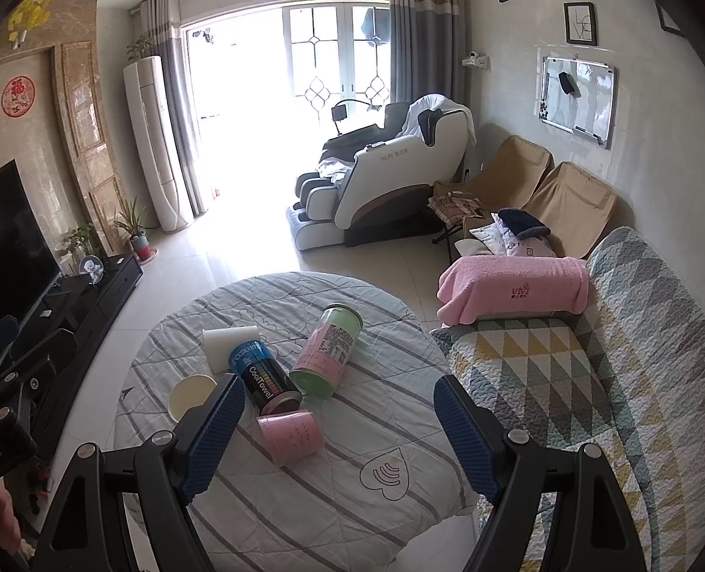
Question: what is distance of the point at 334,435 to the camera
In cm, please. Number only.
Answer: 34.8

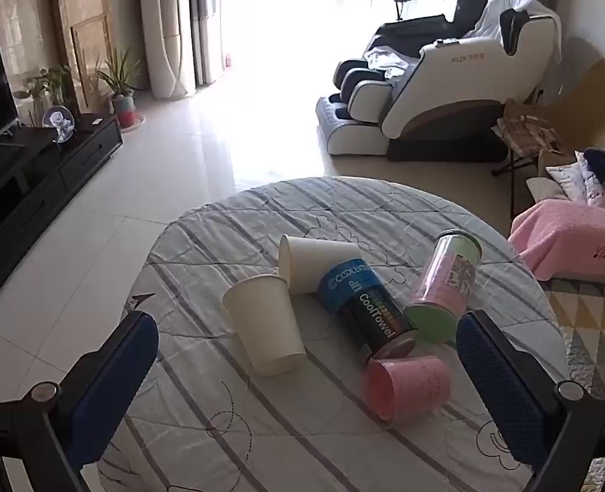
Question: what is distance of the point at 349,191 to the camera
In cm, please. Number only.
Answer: 58.7

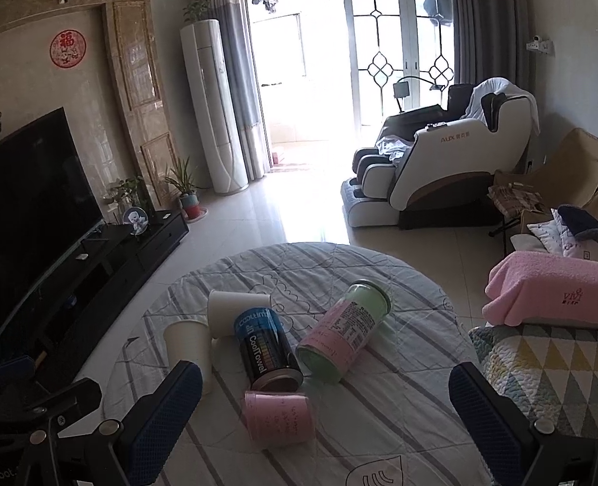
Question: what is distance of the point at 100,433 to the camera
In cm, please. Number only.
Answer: 5.7

